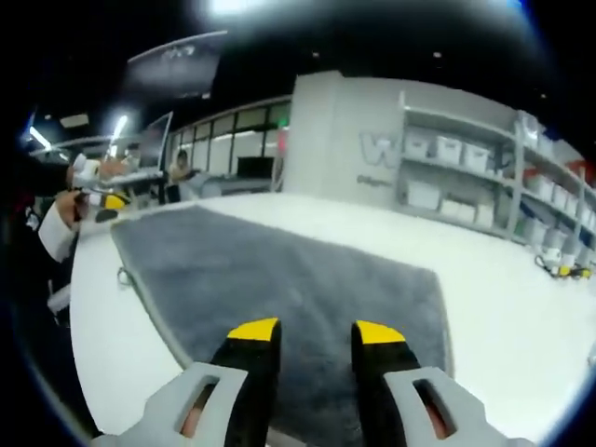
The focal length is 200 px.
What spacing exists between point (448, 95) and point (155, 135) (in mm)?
3241

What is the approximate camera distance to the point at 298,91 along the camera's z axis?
2.54m

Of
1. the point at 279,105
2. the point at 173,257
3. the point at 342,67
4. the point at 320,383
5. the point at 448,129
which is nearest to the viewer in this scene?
the point at 320,383

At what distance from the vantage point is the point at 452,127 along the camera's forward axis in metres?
1.67

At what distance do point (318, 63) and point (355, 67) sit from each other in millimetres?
541

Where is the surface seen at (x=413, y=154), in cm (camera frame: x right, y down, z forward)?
(115.8, -87.0, 186.8)

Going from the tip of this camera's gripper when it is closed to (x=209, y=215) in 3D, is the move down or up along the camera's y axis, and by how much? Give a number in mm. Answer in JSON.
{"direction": "up", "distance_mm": 102}

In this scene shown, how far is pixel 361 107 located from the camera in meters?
2.38

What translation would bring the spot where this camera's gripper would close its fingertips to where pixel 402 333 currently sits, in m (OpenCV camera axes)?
(0.076, 0.041, 0.027)

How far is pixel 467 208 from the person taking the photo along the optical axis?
5.795 ft

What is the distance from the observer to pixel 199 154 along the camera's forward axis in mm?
4588

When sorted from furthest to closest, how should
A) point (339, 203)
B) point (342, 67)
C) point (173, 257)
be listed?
1. point (342, 67)
2. point (339, 203)
3. point (173, 257)

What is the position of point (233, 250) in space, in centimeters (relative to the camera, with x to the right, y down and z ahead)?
(-12.4, 3.0, 30.3)

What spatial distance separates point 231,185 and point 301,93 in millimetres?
1813

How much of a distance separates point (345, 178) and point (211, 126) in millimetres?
4025

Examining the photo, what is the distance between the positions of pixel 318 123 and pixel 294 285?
2865 mm

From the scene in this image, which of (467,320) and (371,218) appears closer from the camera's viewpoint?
(467,320)

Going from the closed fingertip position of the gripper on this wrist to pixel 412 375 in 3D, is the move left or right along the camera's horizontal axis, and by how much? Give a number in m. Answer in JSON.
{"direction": "right", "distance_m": 0.030}

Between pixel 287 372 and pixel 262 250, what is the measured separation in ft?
0.74

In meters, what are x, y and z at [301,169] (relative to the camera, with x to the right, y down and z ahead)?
(-0.129, -0.928, 2.856)

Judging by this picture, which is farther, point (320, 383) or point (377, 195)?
point (377, 195)

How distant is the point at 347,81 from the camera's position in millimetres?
2339

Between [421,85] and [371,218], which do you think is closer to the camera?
[371,218]

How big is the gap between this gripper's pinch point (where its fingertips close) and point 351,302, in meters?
0.09

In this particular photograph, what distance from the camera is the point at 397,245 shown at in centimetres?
43.3

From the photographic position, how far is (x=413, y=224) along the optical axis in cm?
71.6

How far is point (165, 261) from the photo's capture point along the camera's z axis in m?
0.23
